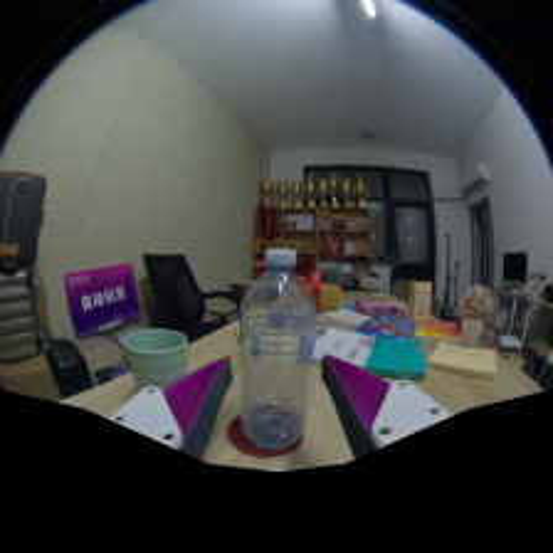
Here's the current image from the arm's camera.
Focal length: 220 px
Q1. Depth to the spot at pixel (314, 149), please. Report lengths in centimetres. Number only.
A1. 344

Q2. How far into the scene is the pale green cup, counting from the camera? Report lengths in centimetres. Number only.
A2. 18

